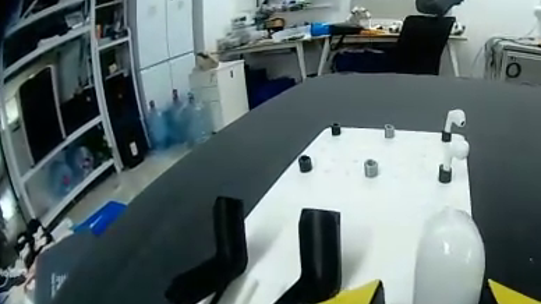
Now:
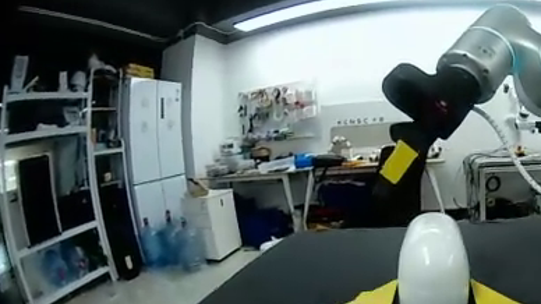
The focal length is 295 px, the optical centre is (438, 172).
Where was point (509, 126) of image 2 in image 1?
[538, 17]
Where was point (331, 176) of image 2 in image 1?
[347, 44]
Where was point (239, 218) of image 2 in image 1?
[248, 89]
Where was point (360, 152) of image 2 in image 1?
[380, 23]
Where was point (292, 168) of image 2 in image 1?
[307, 36]
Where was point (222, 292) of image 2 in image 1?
[235, 126]
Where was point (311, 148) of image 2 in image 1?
[329, 17]
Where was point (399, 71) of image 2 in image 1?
out of view
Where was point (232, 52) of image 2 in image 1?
out of view
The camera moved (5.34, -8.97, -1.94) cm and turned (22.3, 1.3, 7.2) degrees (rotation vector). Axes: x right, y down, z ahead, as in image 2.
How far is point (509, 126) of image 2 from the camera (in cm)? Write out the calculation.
Match in image 1: (538, 17)
Lens distortion: too large to triangulate
Depth: about 293.9 cm
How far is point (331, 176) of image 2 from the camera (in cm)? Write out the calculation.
Match in image 1: (347, 44)
Lens distortion: too large to triangulate
Depth: about 264.0 cm
